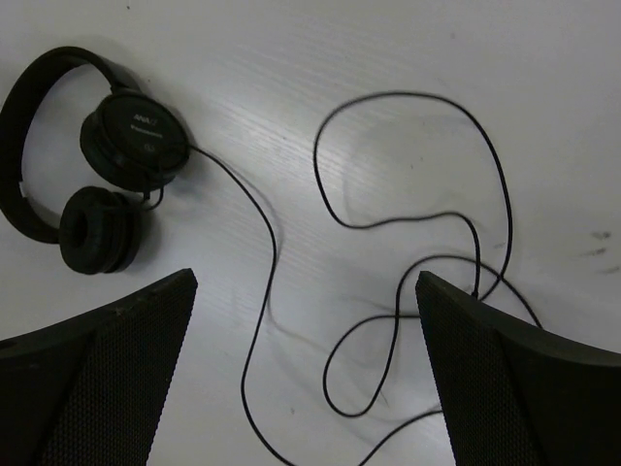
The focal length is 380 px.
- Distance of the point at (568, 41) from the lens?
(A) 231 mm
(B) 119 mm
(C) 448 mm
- A
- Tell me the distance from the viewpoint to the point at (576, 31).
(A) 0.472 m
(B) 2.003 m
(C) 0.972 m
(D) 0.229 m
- D
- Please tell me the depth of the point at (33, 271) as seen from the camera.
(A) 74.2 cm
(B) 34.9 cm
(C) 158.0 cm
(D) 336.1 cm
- B
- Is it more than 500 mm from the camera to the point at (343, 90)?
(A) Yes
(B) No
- B
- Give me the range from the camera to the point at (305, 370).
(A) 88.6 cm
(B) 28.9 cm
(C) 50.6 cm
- B
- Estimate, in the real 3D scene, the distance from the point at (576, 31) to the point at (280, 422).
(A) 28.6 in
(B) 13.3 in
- B
